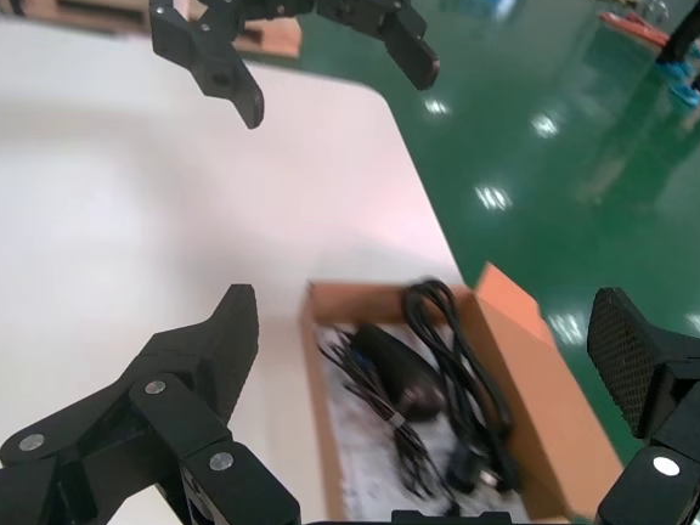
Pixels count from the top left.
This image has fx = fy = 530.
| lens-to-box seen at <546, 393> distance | 50.8 centimeters |
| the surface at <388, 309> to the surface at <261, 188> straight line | 22.9 centimeters |
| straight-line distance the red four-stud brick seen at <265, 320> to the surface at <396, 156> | no red four-stud brick visible |
